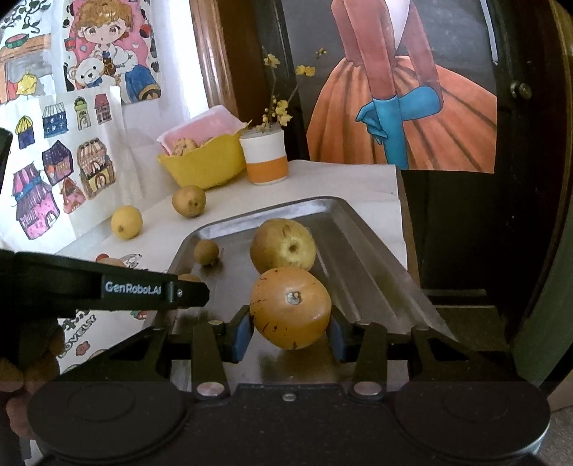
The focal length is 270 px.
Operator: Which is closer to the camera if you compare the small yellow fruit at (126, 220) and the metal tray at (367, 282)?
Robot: The metal tray, it seems.
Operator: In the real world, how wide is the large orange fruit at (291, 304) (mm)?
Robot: Maybe 41 mm.
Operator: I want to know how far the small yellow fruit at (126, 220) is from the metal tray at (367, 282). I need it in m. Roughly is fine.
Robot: Roughly 0.36 m.
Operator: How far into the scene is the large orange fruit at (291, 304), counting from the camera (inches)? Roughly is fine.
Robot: 5 in or so.
